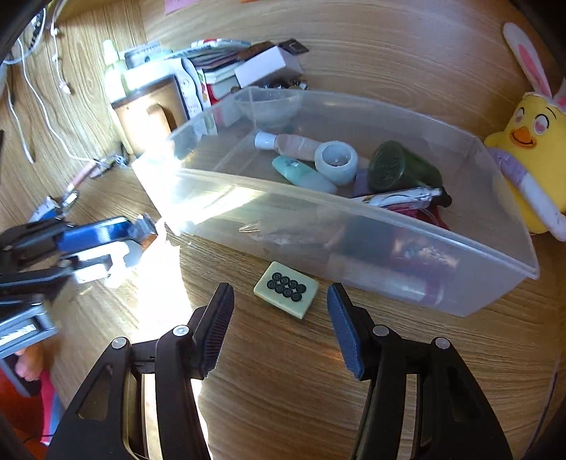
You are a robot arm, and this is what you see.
> How far off is point (215,307) from whoever took this picture (millimeters)?
91 mm
> How much depth separates point (417,259) from point (308,345) (millimeters)?
30 mm
> Determine whether point (335,253) or point (434,85) is closer to the camera.
point (335,253)
